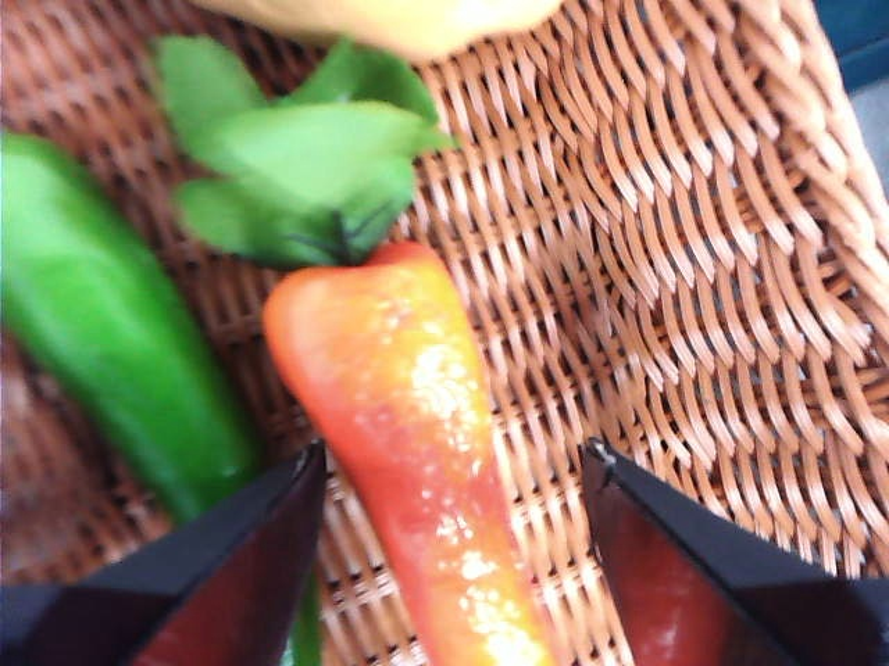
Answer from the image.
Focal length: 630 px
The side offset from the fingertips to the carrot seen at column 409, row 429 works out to 0.8 cm to the left.
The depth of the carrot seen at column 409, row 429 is 11.1 cm.
